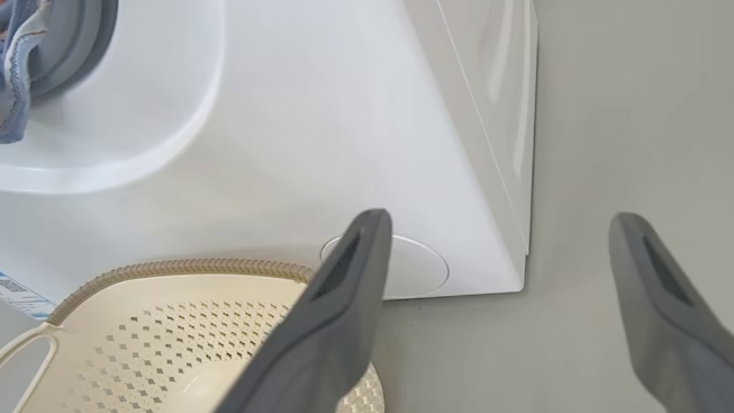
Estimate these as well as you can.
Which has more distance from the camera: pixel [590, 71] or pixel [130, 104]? Pixel [590, 71].
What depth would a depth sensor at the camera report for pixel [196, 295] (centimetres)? Approximately 49.6 centimetres.
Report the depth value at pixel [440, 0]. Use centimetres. Approximately 30.8 centimetres.
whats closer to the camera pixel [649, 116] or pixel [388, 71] Pixel [388, 71].
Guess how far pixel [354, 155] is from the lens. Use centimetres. Approximately 35.2 centimetres.
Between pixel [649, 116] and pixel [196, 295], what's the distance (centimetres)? Approximately 45.2 centimetres.
